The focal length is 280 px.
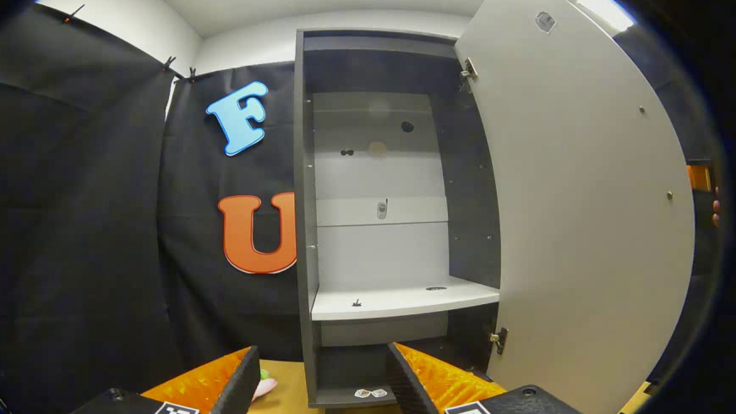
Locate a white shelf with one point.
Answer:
(404, 299)

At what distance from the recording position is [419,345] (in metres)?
0.57

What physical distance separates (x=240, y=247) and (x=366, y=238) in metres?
0.42

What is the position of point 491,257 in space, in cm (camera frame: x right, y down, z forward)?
(24.7, 10.6, 48.8)

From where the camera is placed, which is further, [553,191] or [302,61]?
[302,61]

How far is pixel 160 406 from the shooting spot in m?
0.04

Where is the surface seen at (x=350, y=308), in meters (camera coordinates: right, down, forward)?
(-0.024, 0.175, 0.383)

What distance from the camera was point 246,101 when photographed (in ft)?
2.92

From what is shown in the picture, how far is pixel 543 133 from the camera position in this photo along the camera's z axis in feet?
1.06

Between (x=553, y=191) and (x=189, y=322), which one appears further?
(x=189, y=322)

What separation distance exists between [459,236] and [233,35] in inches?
75.96

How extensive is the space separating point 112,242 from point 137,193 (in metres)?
0.20

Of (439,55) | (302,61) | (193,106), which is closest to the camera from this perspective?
(302,61)

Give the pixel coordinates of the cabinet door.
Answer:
(586, 202)

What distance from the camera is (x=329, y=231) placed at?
638mm

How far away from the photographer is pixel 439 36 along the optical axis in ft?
1.61

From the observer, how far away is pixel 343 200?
652 mm

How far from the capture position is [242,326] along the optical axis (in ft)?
2.38

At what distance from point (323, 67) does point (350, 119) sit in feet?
0.60
